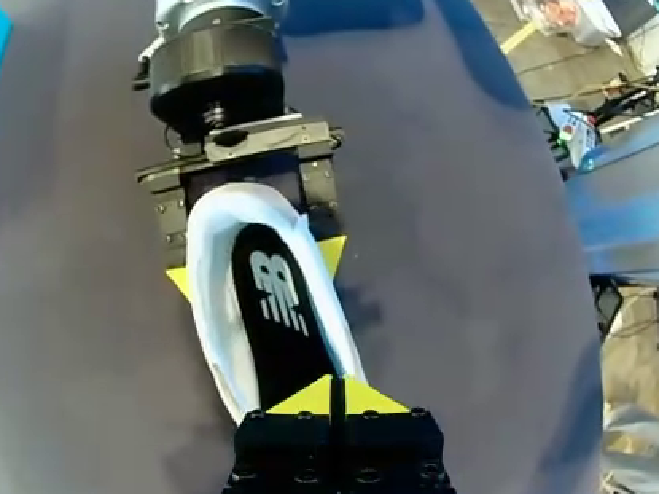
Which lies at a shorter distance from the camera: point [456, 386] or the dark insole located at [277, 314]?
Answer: the dark insole located at [277, 314]
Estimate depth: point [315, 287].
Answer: 16.8 cm
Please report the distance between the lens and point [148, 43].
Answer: 26.6 cm
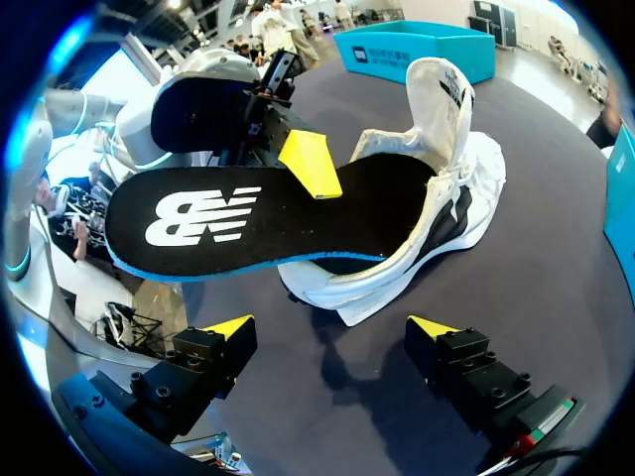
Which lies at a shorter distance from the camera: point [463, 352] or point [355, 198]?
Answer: point [463, 352]
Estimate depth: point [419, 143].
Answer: 14.9 cm
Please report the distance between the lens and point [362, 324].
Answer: 19.9 cm
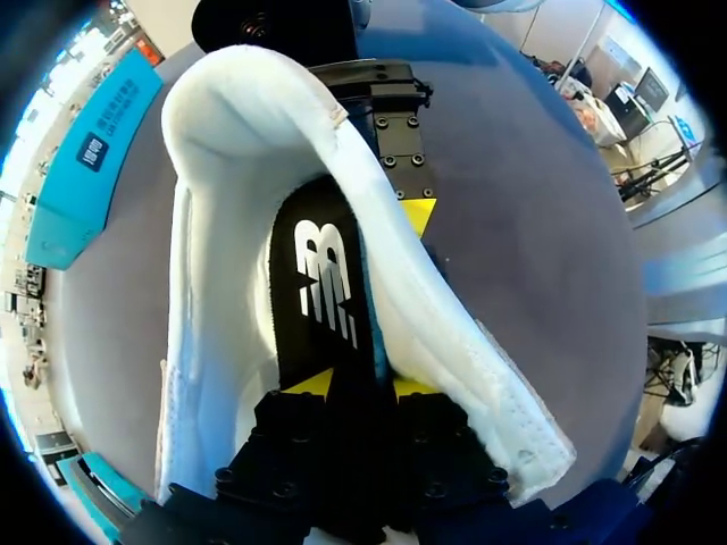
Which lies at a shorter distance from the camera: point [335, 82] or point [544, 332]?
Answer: point [335, 82]
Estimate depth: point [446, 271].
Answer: 13.8 cm
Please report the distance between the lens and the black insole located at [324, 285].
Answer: 10.3 cm
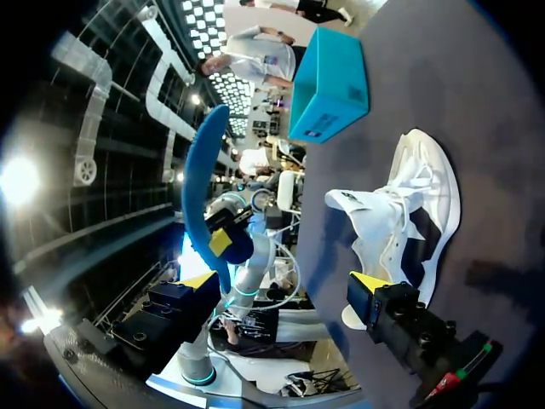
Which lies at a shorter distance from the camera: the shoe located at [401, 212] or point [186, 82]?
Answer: the shoe located at [401, 212]
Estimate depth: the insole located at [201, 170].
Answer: 17.4 cm
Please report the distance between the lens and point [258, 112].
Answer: 649.7 cm
